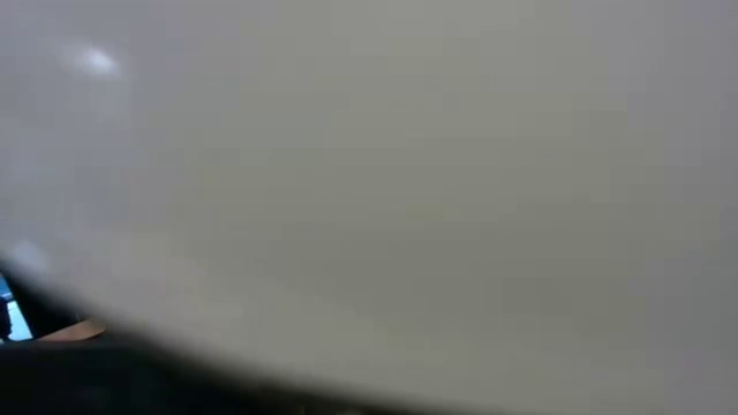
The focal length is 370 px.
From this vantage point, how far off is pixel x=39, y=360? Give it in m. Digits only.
0.036
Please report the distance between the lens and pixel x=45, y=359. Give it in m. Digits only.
0.037
